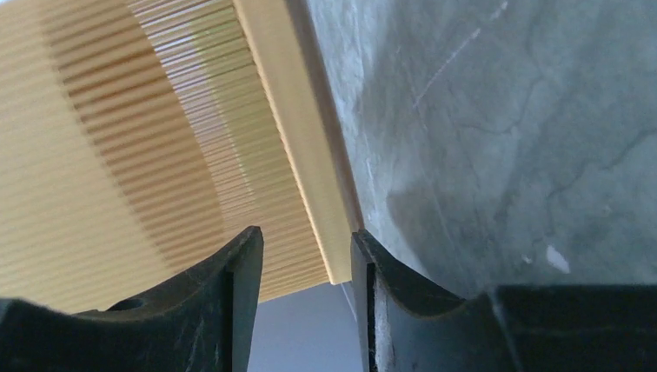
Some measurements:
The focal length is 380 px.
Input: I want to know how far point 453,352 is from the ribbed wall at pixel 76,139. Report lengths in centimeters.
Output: Approx. 20.9 centimeters
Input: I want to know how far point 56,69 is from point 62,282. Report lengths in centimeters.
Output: Approx. 12.0 centimeters
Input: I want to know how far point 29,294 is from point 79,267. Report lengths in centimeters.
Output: Approx. 3.6 centimeters
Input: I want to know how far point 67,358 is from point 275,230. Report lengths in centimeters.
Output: Approx. 17.2 centimeters
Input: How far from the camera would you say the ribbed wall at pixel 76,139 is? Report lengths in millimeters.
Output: Approx. 189 millimeters
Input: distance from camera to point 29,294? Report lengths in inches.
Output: Approx. 8.5 inches
